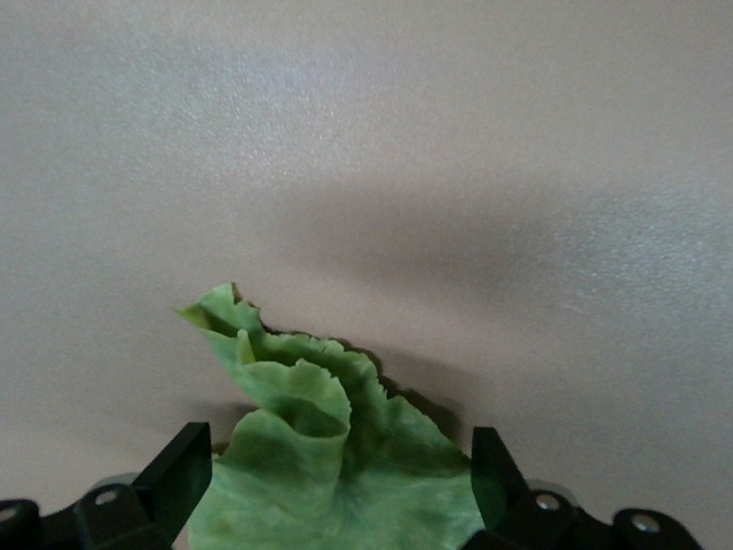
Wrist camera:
(1) i need the depth for the lettuce seen at 331,457
Measure in centimetres. Roughly is fine. Leave out the unit.
Solution: 14
